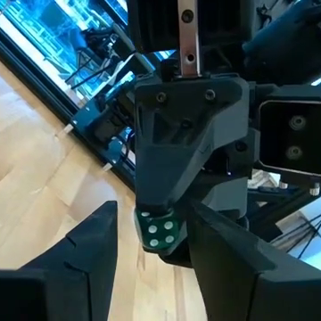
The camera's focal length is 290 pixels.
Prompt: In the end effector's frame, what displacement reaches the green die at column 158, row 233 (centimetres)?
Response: right: 0.5 / down: 1.5 / forward: 1.0

